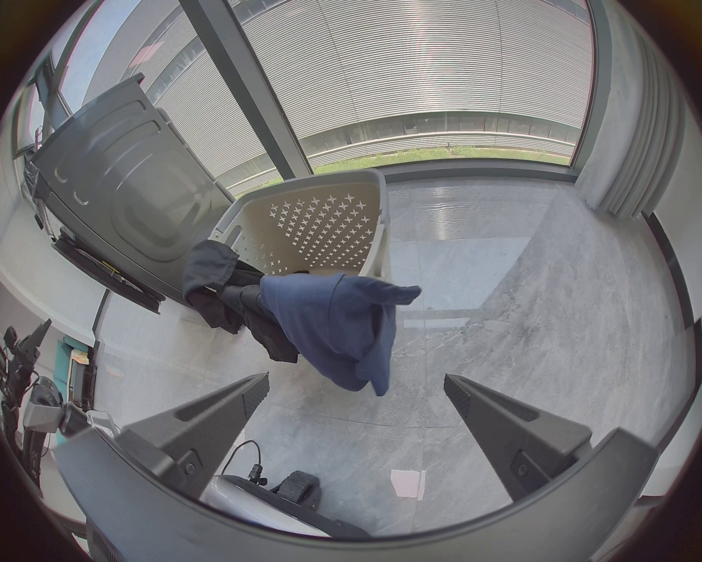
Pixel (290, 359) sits 0.35 meters from the camera.
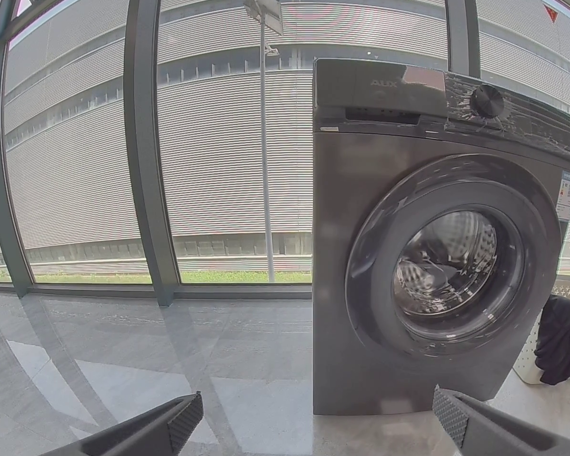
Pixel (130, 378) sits 0.74 meters from the camera.
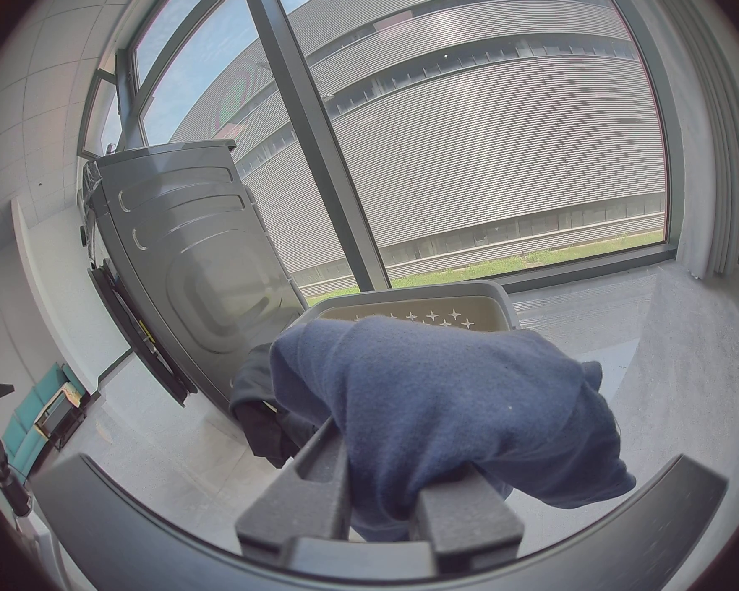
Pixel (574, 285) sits 0.68 meters from the camera.
